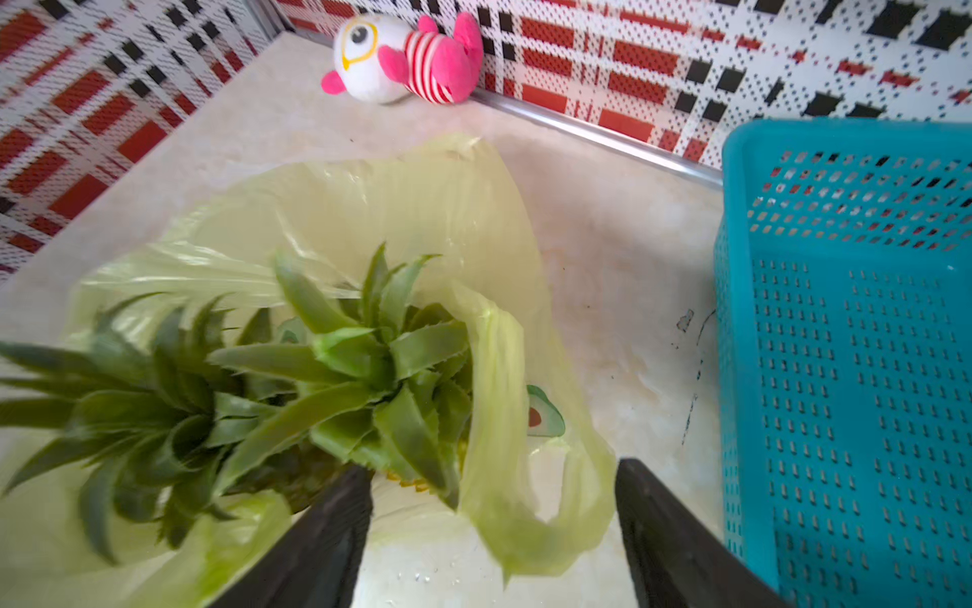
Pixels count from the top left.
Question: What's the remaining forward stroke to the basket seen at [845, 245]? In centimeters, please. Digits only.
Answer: 23.9

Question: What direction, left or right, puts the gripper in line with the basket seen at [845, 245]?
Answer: right

